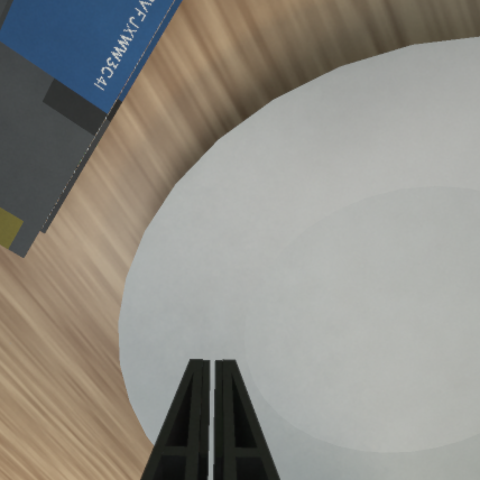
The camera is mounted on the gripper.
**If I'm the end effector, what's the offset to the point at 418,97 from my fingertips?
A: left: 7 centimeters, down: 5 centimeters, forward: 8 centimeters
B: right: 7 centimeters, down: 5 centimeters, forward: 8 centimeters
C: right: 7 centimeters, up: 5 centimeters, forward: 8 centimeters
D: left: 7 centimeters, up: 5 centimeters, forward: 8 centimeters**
C

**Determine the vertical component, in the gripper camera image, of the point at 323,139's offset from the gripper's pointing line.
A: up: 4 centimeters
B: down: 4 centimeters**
A

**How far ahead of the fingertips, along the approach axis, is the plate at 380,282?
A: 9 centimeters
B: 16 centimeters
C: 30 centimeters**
A

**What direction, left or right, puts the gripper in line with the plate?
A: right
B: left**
A

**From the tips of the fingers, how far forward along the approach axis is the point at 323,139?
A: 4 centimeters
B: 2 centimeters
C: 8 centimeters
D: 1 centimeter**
C

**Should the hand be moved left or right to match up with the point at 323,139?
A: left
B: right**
B

